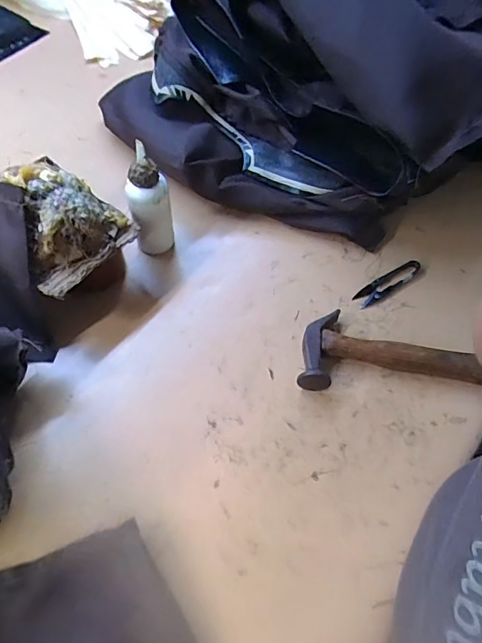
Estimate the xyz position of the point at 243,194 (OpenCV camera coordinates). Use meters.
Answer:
(0.003, -0.161, 0.544)

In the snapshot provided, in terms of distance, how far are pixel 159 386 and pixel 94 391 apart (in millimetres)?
66

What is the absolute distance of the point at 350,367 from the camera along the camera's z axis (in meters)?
0.462

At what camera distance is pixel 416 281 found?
526 mm

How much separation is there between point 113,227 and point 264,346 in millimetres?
203

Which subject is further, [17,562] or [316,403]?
[316,403]

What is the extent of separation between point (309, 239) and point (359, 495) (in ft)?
0.999

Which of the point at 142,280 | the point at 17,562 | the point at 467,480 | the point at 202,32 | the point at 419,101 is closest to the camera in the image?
the point at 467,480

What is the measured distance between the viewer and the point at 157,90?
1.854 feet

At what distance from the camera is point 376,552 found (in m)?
0.374

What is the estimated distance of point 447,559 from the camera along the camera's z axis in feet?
0.920

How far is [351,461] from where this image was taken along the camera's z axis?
1.378ft

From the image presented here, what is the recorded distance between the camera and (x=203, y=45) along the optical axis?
594 millimetres

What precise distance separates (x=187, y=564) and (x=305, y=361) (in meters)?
0.216

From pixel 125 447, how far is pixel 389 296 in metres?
0.342

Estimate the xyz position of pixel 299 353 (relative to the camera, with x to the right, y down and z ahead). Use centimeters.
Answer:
(6.5, 3.6, 47.1)

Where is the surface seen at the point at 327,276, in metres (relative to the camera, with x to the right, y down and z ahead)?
(0.106, -0.055, 0.525)

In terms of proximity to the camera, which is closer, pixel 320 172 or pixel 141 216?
pixel 141 216

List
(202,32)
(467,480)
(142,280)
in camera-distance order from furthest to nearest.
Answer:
(202,32) > (142,280) > (467,480)

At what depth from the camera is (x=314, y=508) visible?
1.291 feet

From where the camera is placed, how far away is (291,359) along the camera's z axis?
468 millimetres

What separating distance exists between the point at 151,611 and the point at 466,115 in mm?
535

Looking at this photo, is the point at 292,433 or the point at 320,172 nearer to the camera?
the point at 292,433
